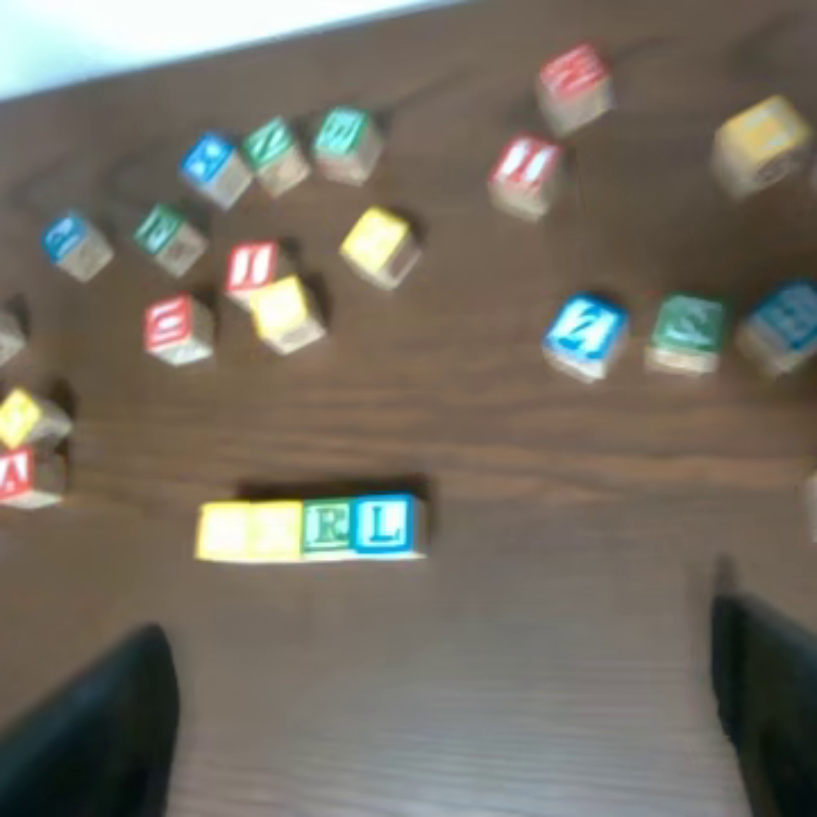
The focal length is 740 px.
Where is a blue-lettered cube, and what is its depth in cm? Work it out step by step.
Pixel: (797, 321)
Endpoints: (763, 300), (816, 353)
Size in the image = sqrt((816 - 763)**2 + (353 - 300)**2) = 75 px
Real size ~ 3.5 cm
Depth = focal length * real size / size in the image = 740 * 3.5 / 75 = 34.5 cm
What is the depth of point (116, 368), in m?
0.491
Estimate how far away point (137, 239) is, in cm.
47.7
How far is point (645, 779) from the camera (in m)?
0.338
